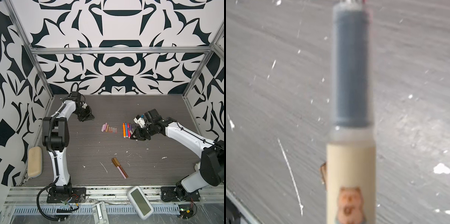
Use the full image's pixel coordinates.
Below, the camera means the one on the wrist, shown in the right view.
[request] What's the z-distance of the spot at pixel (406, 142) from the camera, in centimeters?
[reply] Somewhere near 21.9 cm.
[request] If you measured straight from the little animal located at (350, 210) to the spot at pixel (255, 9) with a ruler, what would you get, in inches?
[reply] Somewhere around 10.8 in.
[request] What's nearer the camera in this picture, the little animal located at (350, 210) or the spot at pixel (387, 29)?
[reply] The little animal located at (350, 210) is the nearer one.
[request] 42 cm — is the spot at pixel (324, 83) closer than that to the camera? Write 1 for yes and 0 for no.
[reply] 1
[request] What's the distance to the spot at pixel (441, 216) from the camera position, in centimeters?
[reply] Roughly 21.5 cm from the viewpoint.
